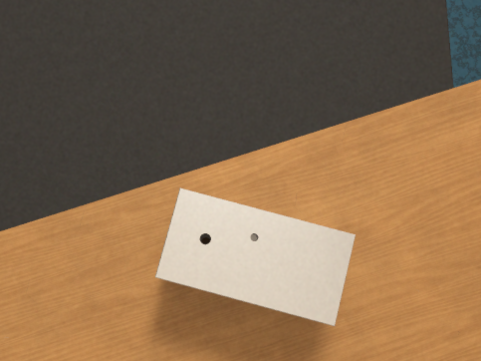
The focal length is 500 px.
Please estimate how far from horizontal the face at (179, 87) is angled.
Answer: about 0 degrees
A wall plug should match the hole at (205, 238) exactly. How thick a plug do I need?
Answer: about 0.8 centimeters
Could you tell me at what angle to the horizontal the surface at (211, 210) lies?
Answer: about 0 degrees
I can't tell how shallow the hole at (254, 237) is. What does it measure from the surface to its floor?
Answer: about 1.2 centimeters
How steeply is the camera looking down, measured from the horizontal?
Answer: about 80 degrees
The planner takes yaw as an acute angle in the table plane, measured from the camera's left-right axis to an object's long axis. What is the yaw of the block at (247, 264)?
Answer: about 15 degrees
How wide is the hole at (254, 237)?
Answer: about 0.6 centimeters
